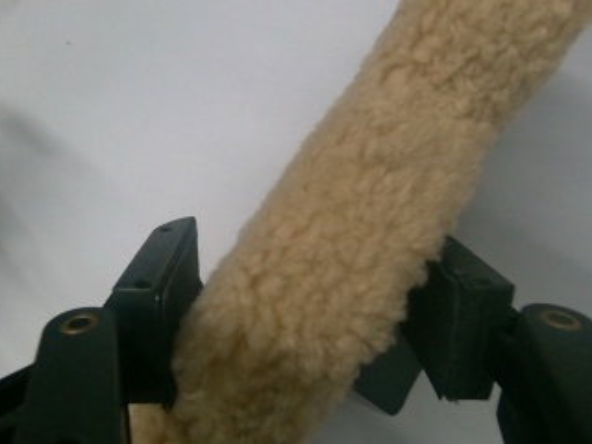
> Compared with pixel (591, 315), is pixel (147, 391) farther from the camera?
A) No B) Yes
A
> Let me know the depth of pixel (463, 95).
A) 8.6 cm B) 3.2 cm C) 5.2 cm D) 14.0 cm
A
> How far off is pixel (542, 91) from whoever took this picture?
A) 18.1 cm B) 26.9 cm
A
